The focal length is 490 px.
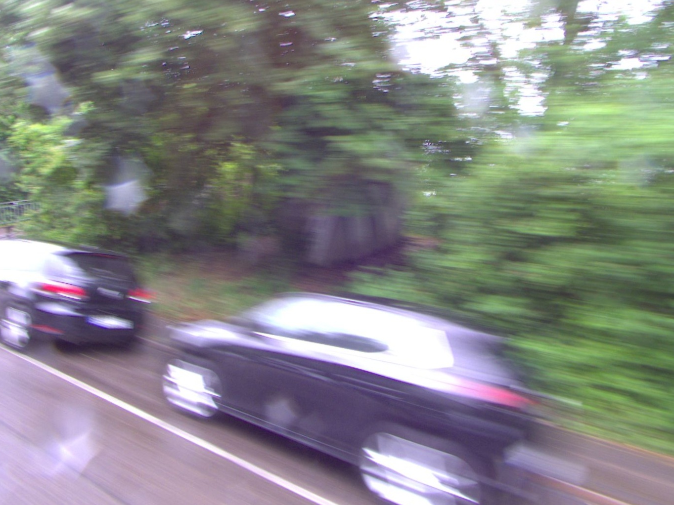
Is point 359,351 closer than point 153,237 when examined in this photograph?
Yes

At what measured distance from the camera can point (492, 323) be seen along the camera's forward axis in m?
7.19

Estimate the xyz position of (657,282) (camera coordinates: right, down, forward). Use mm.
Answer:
(3820, 349, 5668)

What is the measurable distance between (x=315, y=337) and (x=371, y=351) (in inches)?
22.9

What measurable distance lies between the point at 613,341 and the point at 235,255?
10.9m

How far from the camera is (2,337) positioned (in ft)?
20.8

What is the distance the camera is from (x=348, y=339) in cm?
407

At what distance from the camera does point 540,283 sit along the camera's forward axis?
260 inches

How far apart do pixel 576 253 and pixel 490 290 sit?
1437mm

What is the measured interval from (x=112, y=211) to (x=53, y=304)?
8.73 metres

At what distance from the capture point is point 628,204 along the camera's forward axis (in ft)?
19.2

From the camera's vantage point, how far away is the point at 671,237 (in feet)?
18.4

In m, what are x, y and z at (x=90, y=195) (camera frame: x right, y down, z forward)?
(-6.97, -1.53, 14.19)

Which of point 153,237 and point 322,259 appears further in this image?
point 153,237

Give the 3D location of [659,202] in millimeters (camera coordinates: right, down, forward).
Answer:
(3767, -554, 5606)

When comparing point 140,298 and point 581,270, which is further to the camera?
point 140,298

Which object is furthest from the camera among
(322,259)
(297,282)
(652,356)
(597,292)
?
(322,259)

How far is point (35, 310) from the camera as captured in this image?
20.6 feet

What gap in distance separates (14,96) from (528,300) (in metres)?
9.16

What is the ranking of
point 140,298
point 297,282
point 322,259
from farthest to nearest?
point 322,259
point 297,282
point 140,298

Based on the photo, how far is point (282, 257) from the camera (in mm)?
12049

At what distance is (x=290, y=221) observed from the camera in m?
11.9

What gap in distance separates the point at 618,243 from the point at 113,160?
10017 millimetres
